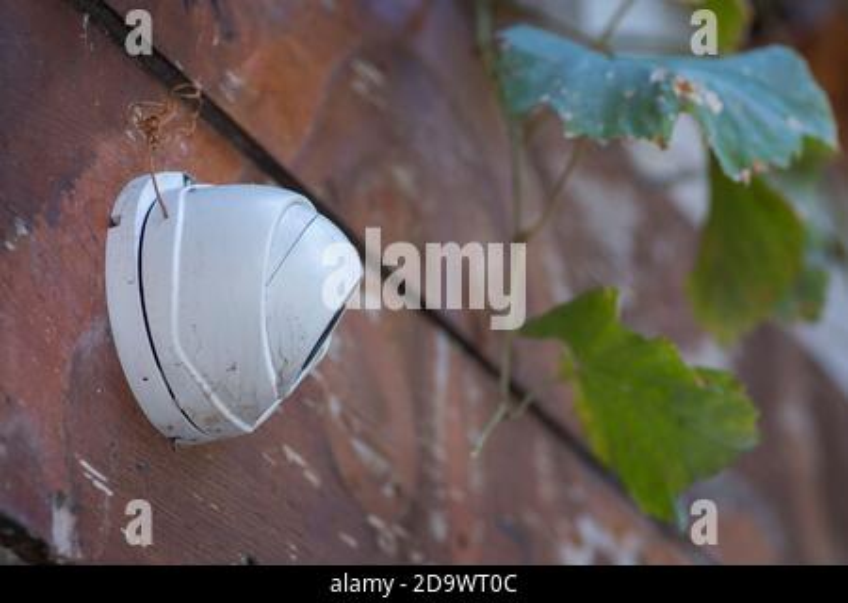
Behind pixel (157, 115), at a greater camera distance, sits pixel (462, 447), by 7.0 inches.
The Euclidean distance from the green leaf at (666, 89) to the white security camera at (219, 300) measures 9.6 inches.
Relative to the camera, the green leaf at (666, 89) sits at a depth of 40.7 inches.
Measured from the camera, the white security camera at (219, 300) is 35.0 inches away.
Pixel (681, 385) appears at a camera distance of 41.8 inches.
